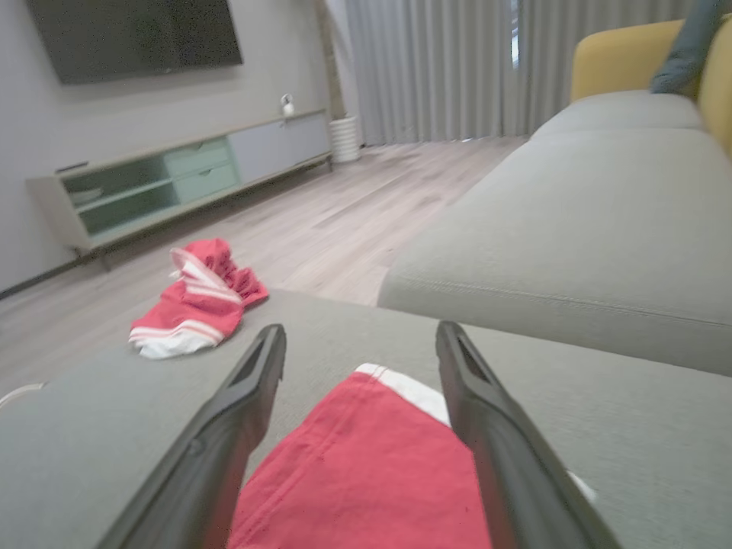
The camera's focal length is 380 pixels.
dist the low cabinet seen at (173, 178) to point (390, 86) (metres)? around 2.57 meters
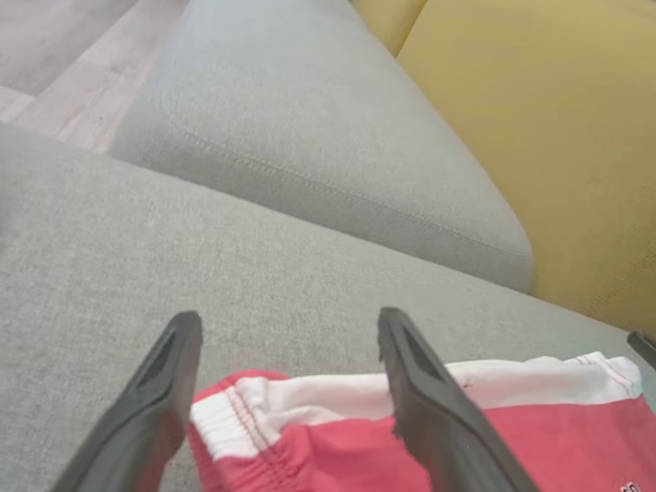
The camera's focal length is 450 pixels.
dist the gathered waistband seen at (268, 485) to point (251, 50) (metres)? around 0.66 meters
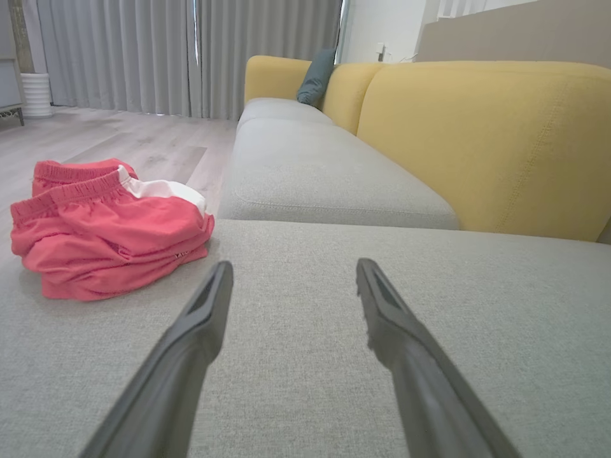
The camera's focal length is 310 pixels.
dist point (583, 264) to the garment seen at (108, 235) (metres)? around 0.63 meters
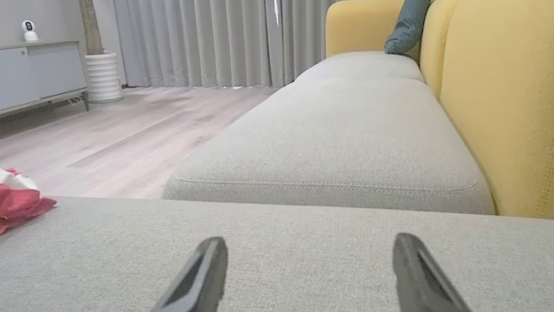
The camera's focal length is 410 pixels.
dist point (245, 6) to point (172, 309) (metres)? around 4.05 meters
